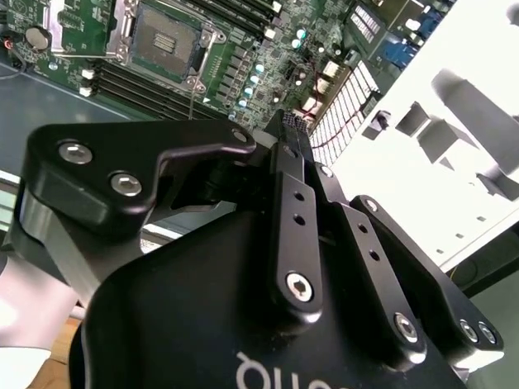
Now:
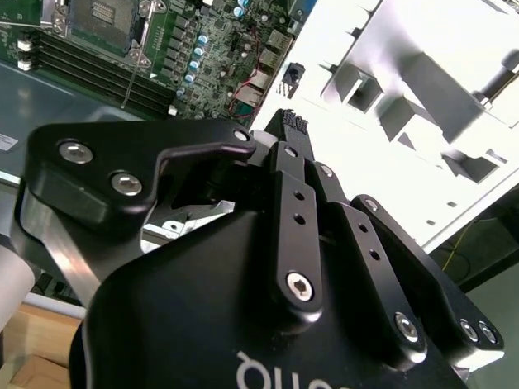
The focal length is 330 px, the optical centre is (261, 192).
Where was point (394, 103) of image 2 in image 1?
[434, 126]
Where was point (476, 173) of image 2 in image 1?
[511, 192]
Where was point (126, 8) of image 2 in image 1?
[188, 39]
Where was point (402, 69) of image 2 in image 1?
[444, 96]
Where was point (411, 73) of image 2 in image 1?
[453, 100]
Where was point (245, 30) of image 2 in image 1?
[300, 60]
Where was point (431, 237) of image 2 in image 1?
[459, 250]
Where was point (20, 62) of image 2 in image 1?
[82, 88]
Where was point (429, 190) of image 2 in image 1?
[460, 206]
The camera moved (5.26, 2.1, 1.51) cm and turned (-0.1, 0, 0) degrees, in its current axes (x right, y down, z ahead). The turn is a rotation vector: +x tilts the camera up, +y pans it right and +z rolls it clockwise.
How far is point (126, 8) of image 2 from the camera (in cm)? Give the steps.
In image 1: (188, 39)
Lens distortion: small
Without the rotation = (188, 39) rotated by (0.1, 0, 0) degrees = (188, 38)
Parallax in x = 188 - 126 = 62 px
Pixels from centre = 188 - 261 = -73 px
Depth = (focal length * move right - pixels from centre * move ahead) / parallax = (330 * 5.26 - (-73) * 1.51) / 62 = (1735.8 - (-110.23)) / 62 = 1846.03 / 62 = 29.8 cm
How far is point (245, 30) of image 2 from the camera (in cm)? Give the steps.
In image 1: (300, 60)
Lens distortion: small
Without the rotation = (300, 60) rotated by (0.1, 0, 0) degrees = (300, 59)
Parallax in x = 300 - 245 = 55 px
Pixels from centre = 300 - 261 = 39 px
Depth = (focal length * move right - pixels from centre * move ahead) / parallax = (330 * 5.26 - 39 * 1.51) / 55 = (1735.8 - 58.89) / 55 = 1676.91 / 55 = 30.5 cm
